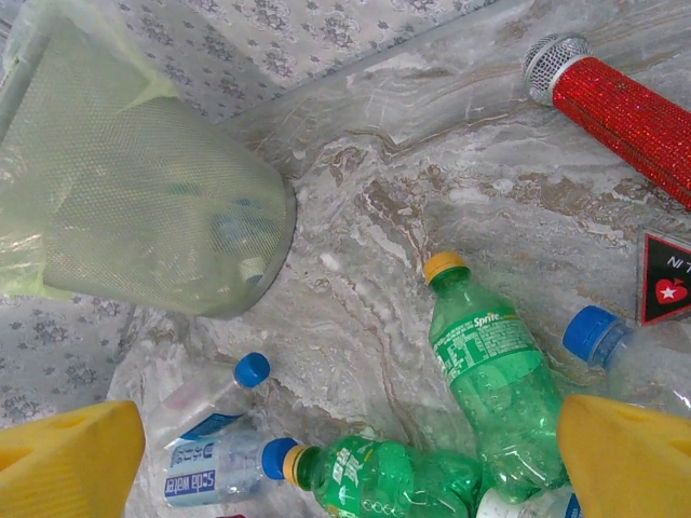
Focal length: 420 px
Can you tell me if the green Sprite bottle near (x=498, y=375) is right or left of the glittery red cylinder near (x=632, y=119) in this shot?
Left.
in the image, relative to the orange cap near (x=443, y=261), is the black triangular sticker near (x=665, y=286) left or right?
Right.
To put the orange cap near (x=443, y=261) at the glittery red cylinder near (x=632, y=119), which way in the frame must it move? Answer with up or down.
Up.
